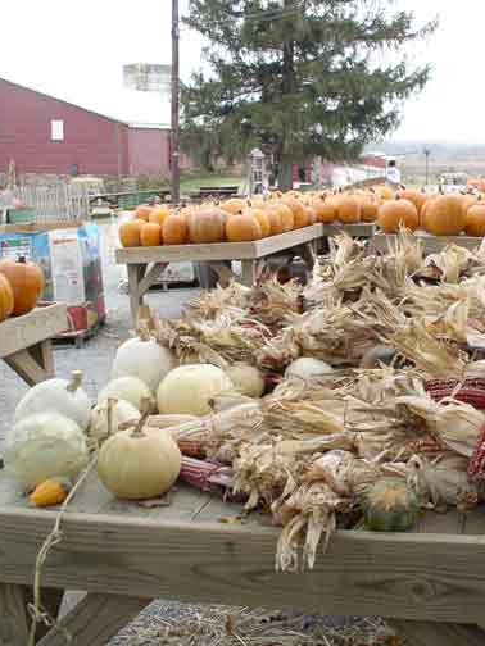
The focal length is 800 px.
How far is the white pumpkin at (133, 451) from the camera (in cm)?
183.8
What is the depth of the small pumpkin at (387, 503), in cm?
165.2
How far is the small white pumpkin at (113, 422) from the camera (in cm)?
213.8
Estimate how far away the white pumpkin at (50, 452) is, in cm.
192.0
